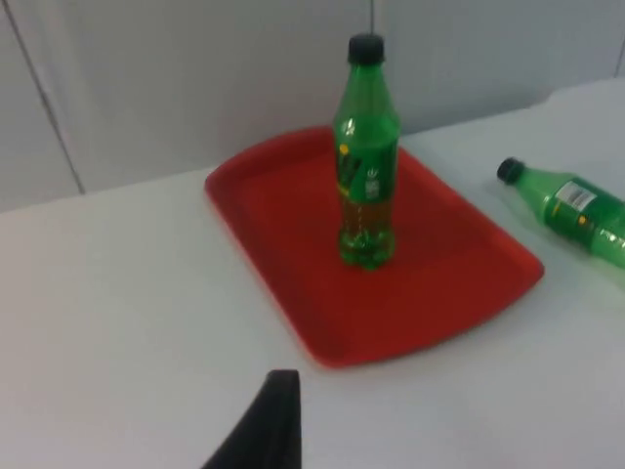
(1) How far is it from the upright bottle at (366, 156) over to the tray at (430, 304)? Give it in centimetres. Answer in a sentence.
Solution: The tray at (430, 304) lies at a distance from the upright bottle at (366, 156) of about 16.2 centimetres.
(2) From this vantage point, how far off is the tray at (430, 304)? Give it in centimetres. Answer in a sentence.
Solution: Seen from the camera, the tray at (430, 304) lies at a depth of 58.2 centimetres.
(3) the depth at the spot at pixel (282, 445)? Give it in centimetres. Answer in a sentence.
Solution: The estimated depth of the spot at pixel (282, 445) from the camera is 10.5 centimetres.
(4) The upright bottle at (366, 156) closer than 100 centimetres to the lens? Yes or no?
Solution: Yes.
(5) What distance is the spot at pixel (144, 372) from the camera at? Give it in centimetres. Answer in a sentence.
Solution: The spot at pixel (144, 372) lies at roughly 53.8 centimetres from the camera.
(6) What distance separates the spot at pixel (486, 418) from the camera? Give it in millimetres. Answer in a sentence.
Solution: In camera coordinates, the spot at pixel (486, 418) has a depth of 486 millimetres.
